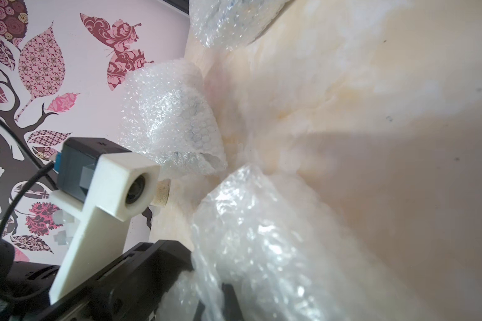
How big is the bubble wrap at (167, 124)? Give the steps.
True size ≈ 15.6 cm
Edges: (154, 64), (178, 176)
Apparent size = √((178 − 154)² + (176 − 64)²) = 115 px
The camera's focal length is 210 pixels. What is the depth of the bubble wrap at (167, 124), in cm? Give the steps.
Depth = focal length × true size / apparent size = 210 × 15.6 / 115 = 28.5 cm
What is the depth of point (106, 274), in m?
0.131
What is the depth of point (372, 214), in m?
0.107
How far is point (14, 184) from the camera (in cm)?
51.8
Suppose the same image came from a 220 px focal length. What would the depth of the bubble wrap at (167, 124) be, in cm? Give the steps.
Depth = focal length × true size / apparent size = 220 × 15.6 / 115 = 29.8 cm
